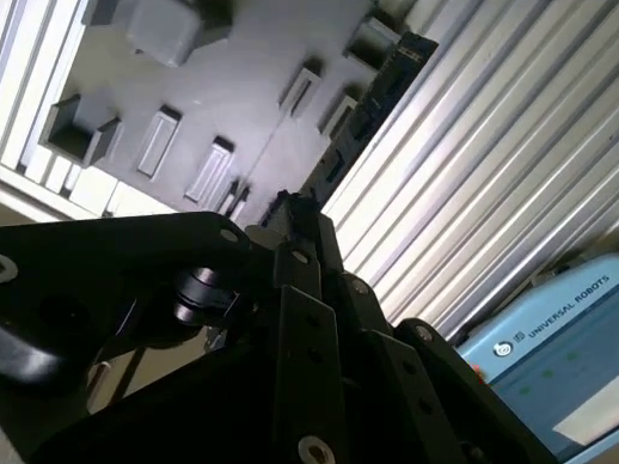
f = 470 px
1. is pixel (480, 90) further away than 20 cm from cam
Options: No | Yes
Yes
2. Now find how far pixel (480, 90) is from pixel (293, 7).
Options: 3.9 cm | 15.3 cm | 30.5 cm | 7.7 cm
15.3 cm
3. please estimate depth for pixel (151, 71)
Options: 34.9 cm | 62.5 cm
34.9 cm
4. Range to pixel (576, 358)?
Options: 43.5 cm | 28.0 cm | 67.5 cm | 104.7 cm
43.5 cm
5. What's the distance from my viewpoint to pixel (109, 135)?
Options: 35.6 cm | 8.6 cm | 17.5 cm | 72.5 cm
35.6 cm
6. how far pixel (576, 358) from pixel (341, 221)
Options: 91.7 cm | 47.8 cm | 25.0 cm | 175.6 cm
25.0 cm
7. For this image, is the camera closer to pixel (341, 221) or not, when compared with pixel (293, 7)?
Options: Yes | No
No
8. Work out how far pixel (175, 118) is from the camera's viewpoint.
Options: 9.0 cm | 36.2 cm | 72.8 cm | 18.0 cm
36.2 cm
